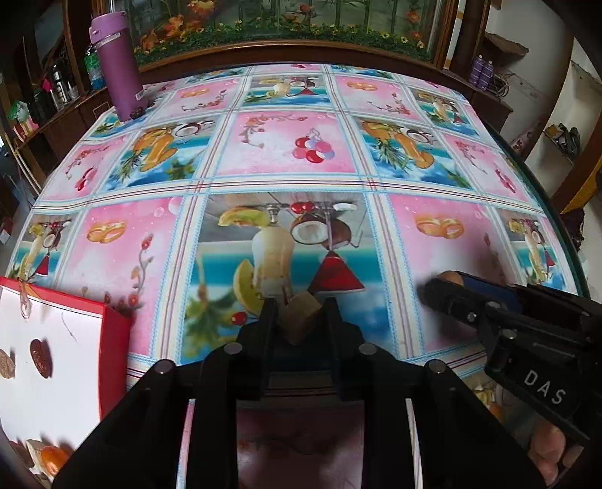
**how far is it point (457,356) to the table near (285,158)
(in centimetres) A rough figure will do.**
21 centimeters

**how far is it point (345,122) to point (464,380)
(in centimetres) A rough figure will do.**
28 centimeters

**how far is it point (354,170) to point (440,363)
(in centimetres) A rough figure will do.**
17 centimeters

